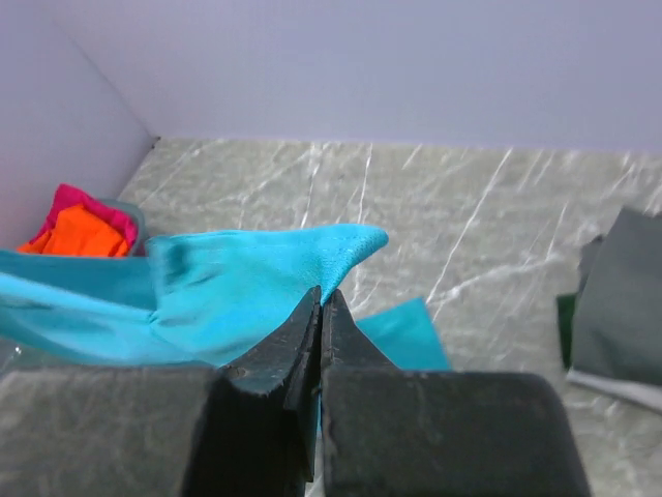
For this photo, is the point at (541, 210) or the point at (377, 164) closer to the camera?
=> the point at (541, 210)
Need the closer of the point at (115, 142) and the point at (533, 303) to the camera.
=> the point at (533, 303)
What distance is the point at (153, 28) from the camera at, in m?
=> 0.701 m
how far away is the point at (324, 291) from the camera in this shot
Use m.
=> 0.140 m
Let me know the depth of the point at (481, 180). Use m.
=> 0.644 m
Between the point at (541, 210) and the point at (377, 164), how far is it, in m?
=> 0.281 m
